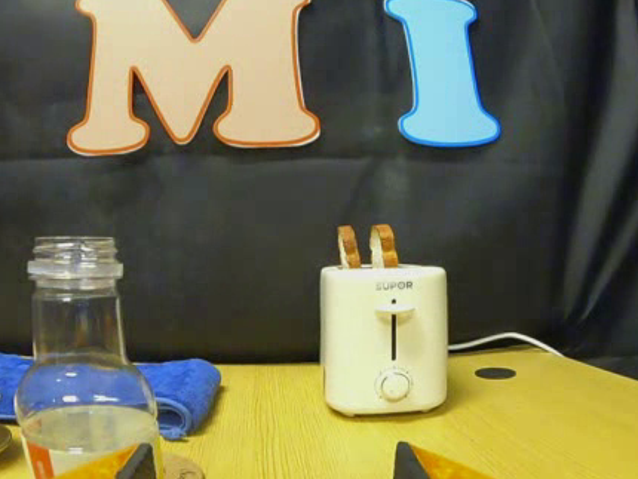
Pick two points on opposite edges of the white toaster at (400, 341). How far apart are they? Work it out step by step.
Real size ~ 13.2 cm
Edge pixels: (319, 341), (448, 341)
Size in the image = 448 - 319 = 129 px
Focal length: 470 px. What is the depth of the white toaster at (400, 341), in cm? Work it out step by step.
Distance = focal length * real size / size in the image = 470 * 13.2 / 129 = 48.1 cm
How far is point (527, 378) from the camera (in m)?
0.54
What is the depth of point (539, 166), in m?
0.66
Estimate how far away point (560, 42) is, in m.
0.65
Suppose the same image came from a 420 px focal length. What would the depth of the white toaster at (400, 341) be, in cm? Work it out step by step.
Distance = focal length * real size / size in the image = 420 * 13.2 / 129 = 43.0 cm
